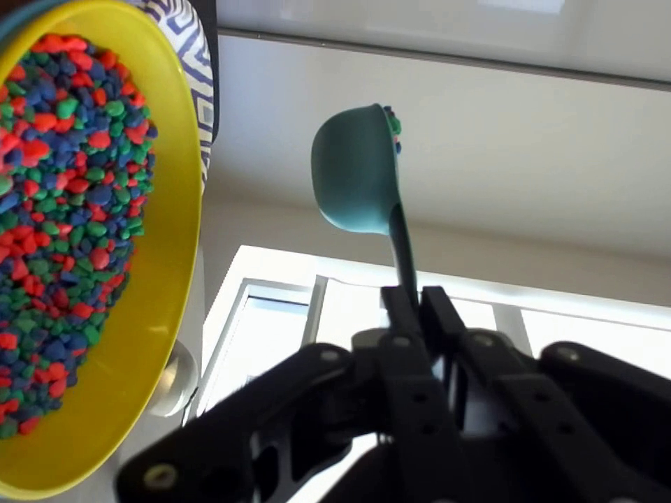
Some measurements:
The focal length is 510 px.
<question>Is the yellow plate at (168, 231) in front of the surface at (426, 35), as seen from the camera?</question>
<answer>yep</answer>
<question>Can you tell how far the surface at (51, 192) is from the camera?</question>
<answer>8.1 in</answer>
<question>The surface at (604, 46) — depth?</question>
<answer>56.0 in</answer>
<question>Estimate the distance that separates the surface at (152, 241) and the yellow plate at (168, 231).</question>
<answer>0.4 in</answer>
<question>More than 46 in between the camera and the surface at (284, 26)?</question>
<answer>yep</answer>
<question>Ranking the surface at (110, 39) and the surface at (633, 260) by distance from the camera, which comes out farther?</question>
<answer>the surface at (633, 260)</answer>
